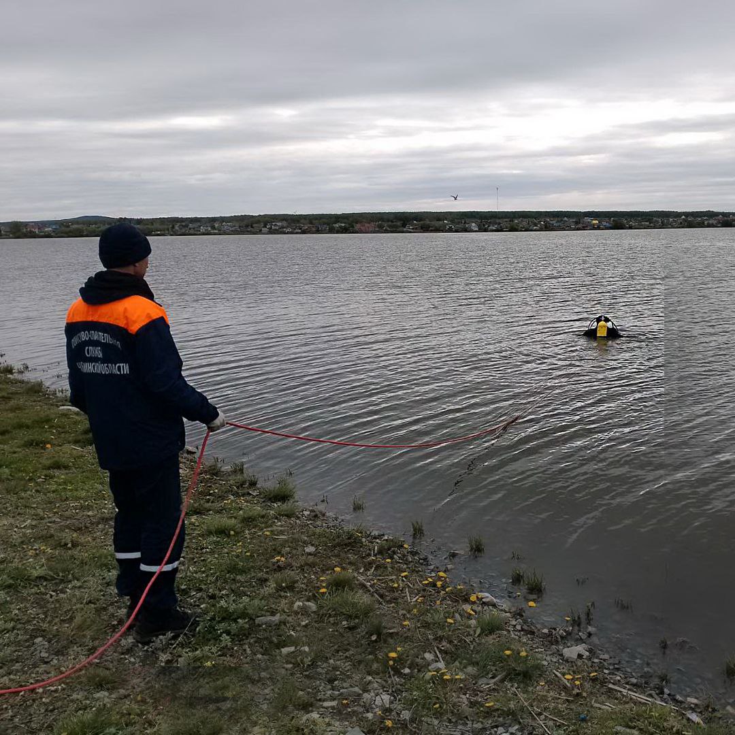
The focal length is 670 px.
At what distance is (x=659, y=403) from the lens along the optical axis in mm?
15562

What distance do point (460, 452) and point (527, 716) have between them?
755cm

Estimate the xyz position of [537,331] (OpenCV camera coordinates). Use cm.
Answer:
(670, -144, 2662)

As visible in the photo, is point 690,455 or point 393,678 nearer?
point 393,678

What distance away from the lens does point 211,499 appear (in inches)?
397

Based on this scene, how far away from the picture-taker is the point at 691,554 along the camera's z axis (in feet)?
29.0

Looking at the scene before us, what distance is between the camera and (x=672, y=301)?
34594mm

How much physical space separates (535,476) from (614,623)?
13.8 feet

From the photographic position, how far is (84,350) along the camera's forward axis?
5.48m

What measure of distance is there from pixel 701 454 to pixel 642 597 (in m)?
5.34

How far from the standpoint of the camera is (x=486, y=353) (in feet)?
71.7

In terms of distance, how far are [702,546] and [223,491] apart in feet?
22.8

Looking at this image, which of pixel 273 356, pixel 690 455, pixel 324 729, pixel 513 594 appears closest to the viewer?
pixel 324 729

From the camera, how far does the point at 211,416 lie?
5.71 m

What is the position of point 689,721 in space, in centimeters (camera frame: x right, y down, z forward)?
(265, 292, 555)

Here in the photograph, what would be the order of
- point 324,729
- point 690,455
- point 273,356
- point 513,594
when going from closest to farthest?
point 324,729 → point 513,594 → point 690,455 → point 273,356

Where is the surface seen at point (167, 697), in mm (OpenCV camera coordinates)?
(-1529, 2524, 5164)

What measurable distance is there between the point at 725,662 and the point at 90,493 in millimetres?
8196

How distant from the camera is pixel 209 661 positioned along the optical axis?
18.4ft

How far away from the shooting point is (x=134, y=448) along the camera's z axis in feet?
18.0

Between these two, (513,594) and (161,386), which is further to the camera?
(513,594)

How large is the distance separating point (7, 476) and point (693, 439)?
39.6 feet

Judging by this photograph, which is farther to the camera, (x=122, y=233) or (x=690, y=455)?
(x=690, y=455)
